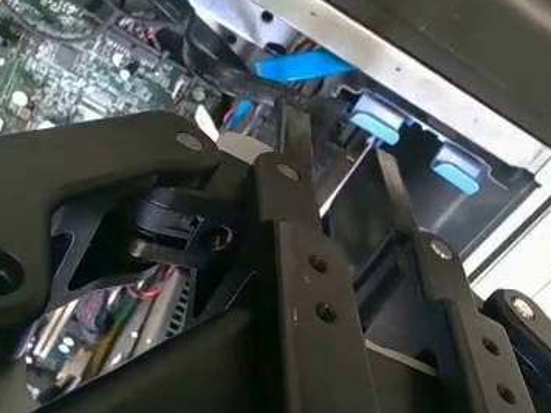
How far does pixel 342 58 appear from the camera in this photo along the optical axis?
170 mm

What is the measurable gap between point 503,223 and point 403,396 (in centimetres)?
12.1

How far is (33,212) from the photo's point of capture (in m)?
0.083

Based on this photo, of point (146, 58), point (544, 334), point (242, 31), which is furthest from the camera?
point (146, 58)

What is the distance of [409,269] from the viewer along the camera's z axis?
0.125 metres

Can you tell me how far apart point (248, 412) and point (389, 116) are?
135 mm

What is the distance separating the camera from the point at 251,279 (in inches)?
3.93

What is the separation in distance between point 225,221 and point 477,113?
0.093 m

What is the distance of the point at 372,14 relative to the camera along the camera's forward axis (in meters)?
0.162

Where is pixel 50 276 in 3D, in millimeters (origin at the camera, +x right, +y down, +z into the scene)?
(-28, 8, 77)

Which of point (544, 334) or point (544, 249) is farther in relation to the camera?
point (544, 249)

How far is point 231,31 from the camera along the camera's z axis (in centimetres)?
24.6

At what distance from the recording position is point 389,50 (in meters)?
0.167

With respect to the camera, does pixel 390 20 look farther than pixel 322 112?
No

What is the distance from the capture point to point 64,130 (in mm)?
102

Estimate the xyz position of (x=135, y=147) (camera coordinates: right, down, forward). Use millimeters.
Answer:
(-24, -10, 108)

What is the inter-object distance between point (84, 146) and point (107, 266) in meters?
0.026

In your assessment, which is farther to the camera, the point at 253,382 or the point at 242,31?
the point at 242,31

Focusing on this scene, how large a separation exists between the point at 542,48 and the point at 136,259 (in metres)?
0.121

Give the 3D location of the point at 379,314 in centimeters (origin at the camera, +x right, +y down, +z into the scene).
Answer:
(2.2, 2.3, 12.9)

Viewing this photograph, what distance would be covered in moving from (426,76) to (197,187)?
0.271ft

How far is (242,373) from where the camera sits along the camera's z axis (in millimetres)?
80

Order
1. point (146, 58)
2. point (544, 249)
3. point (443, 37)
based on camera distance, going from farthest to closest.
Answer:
point (544, 249)
point (146, 58)
point (443, 37)
